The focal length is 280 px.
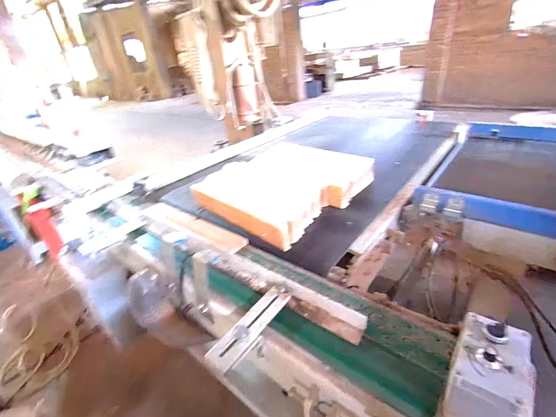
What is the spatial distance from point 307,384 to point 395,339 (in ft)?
0.606

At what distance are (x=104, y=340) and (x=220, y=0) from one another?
2114 mm

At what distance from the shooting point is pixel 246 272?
0.711m

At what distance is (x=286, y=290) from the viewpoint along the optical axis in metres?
0.619

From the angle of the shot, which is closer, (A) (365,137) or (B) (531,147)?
(B) (531,147)

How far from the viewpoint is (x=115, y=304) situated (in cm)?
128.5

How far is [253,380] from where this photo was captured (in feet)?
3.483

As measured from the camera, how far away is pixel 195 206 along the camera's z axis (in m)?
1.041

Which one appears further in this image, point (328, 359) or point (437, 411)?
point (328, 359)

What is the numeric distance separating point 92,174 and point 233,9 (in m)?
1.367

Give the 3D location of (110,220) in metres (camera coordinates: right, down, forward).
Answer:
(-0.632, 0.044, 1.065)

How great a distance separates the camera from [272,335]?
0.562 meters

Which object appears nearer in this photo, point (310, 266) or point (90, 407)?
point (310, 266)

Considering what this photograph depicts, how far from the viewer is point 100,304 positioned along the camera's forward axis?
124.0 cm

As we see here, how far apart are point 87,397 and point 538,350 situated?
1.747m

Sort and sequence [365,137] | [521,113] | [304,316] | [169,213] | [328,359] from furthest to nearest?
1. [521,113]
2. [365,137]
3. [169,213]
4. [304,316]
5. [328,359]

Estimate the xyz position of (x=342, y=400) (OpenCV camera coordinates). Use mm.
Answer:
(108, 321, 472)

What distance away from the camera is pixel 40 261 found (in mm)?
2036

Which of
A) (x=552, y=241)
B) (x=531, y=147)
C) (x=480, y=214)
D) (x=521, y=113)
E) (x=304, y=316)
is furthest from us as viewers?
(x=521, y=113)

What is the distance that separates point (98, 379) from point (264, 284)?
1220mm

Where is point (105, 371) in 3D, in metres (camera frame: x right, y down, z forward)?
(-0.826, 0.780, 1.349)

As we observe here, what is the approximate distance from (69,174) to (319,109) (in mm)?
1705

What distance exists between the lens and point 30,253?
203.3 cm
